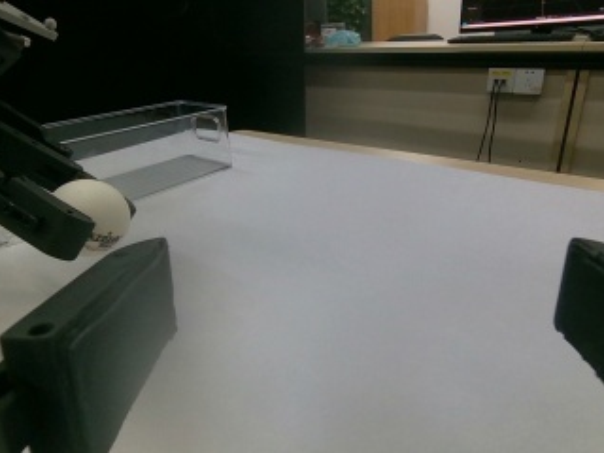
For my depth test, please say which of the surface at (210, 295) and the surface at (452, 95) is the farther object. Farther: the surface at (452, 95)
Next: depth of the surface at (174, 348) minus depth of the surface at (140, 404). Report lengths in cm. by 3.2 centimeters
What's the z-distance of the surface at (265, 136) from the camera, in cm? Looks like 67.7 centimeters.
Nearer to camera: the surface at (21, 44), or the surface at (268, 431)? The surface at (268, 431) is nearer.
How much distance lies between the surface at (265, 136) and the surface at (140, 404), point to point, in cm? They're about 53.7 centimeters apart.
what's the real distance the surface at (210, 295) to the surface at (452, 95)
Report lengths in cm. Just about 149.3 centimeters.
